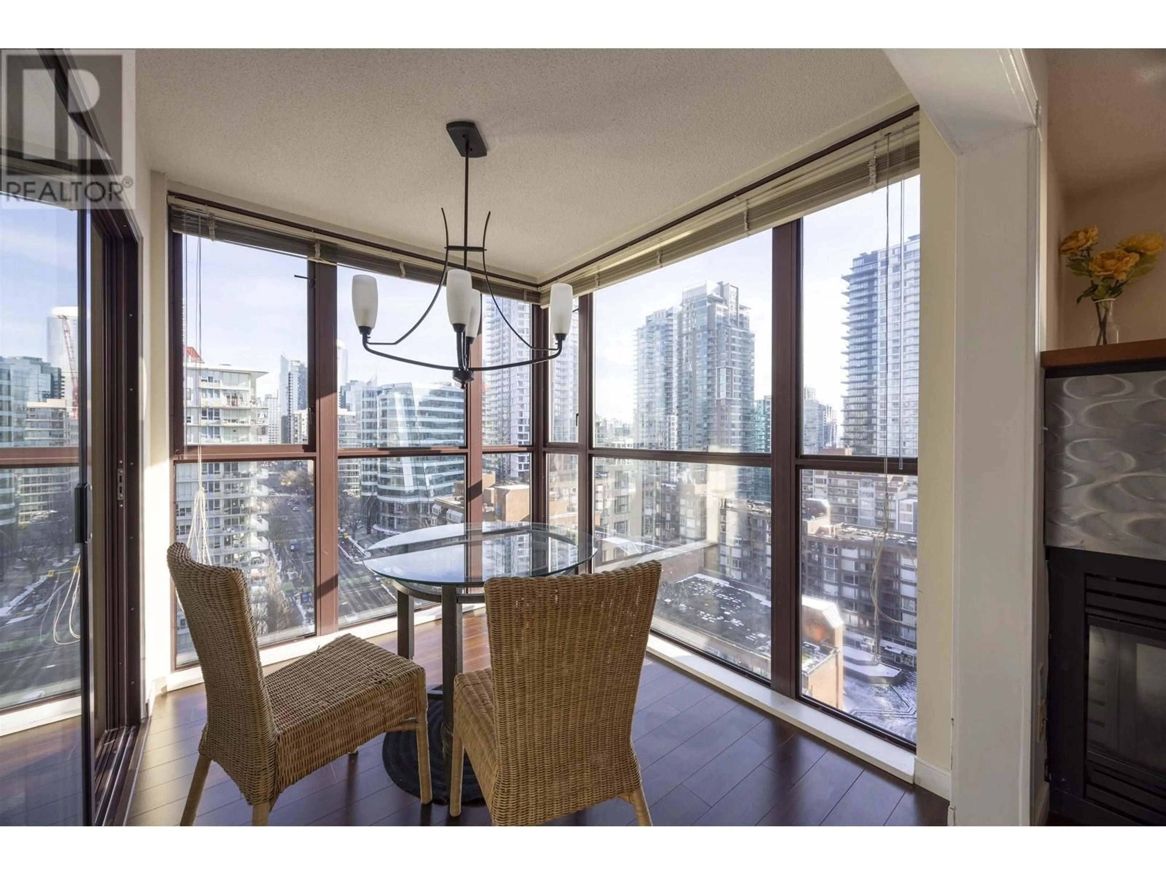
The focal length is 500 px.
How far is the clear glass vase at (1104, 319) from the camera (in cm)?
156.2
